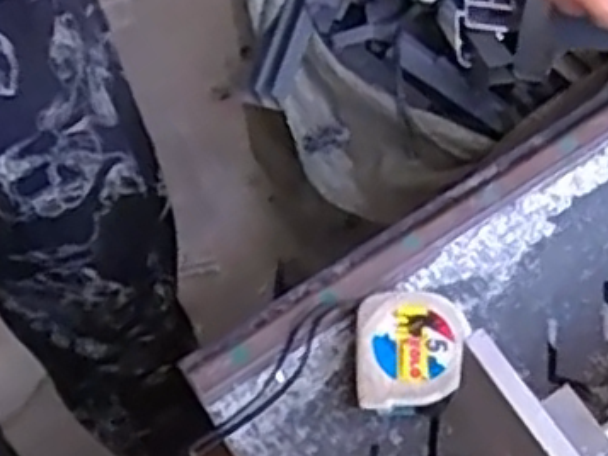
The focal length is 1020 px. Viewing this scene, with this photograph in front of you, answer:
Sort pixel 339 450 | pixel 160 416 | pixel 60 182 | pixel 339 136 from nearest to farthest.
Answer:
pixel 339 450, pixel 60 182, pixel 339 136, pixel 160 416

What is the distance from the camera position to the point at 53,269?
2.701 ft

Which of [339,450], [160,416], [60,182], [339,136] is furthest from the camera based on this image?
[160,416]

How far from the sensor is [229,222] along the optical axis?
4.697 ft

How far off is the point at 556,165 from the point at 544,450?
263mm

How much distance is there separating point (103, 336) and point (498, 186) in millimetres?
495

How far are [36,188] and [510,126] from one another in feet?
1.17

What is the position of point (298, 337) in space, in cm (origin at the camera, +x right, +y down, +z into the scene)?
(-0.3, 6.4, 59.6)

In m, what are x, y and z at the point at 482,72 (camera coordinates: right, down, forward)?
(0.135, -0.118, 0.766)

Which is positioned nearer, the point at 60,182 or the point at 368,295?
the point at 368,295

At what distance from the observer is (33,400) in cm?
136.4

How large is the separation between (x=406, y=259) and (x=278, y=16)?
294 mm

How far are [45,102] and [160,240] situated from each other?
25.5cm

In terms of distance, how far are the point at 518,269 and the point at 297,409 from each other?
15.8 cm

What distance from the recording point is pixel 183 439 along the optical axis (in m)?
1.30

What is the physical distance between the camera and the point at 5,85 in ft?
2.16

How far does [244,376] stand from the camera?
59.3cm

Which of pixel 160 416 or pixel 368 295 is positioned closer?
pixel 368 295

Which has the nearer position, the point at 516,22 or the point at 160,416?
the point at 516,22

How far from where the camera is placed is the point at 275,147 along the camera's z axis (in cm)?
108.0

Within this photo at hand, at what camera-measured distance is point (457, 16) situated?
789 mm

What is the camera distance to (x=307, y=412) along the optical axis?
23.30 inches

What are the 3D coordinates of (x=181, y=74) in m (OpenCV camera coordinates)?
(-0.238, -0.301, 2.023)
